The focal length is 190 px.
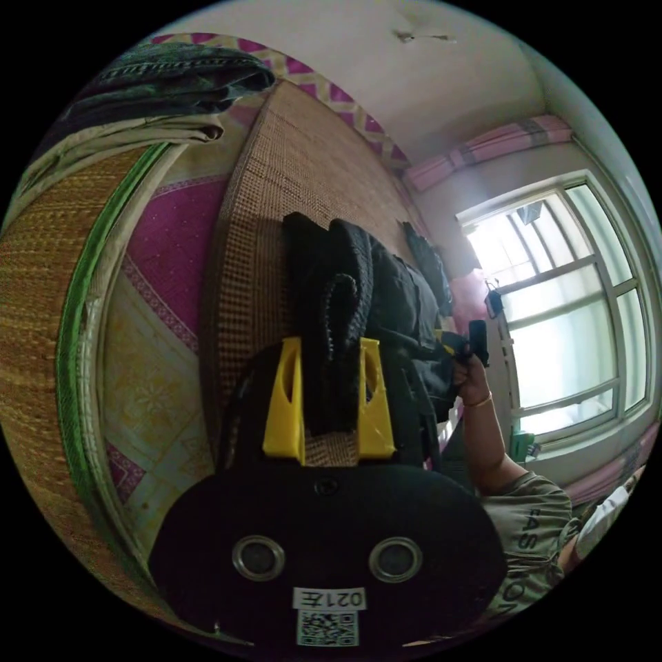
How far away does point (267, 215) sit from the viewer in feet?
0.693

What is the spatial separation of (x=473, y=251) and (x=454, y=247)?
0.170 meters

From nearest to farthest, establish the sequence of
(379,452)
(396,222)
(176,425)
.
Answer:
1. (379,452)
2. (176,425)
3. (396,222)

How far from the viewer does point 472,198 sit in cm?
121.8

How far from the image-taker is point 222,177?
181mm

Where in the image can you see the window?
[572, 310]

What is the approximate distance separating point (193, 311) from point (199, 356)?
0.040 m

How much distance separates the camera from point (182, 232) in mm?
142

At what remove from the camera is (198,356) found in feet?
0.457

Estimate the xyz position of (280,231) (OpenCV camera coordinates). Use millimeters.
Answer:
(-70, -134, 222)

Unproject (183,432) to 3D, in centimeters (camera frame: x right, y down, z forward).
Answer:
(-11.8, 7.4, 11.4)

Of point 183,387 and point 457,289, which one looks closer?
point 183,387

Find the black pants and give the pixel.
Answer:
(386, 303)

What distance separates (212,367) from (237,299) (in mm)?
65

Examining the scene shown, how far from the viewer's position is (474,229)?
1330 mm

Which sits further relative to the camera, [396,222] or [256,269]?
[396,222]

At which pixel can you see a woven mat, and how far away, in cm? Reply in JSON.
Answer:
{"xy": [289, 179], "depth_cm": 26.4}

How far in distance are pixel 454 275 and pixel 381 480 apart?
1814 millimetres

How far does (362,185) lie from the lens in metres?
0.551

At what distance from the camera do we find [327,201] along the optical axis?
0.337 m
